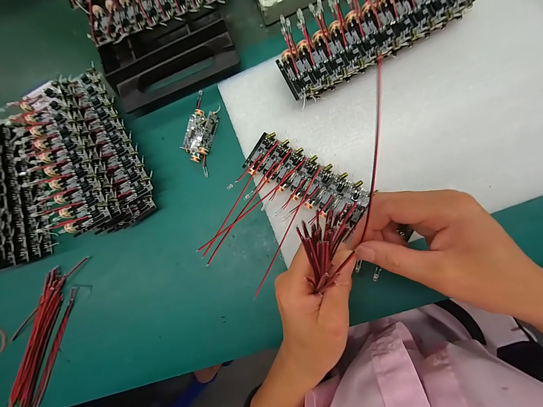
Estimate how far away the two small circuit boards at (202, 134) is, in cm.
24.4
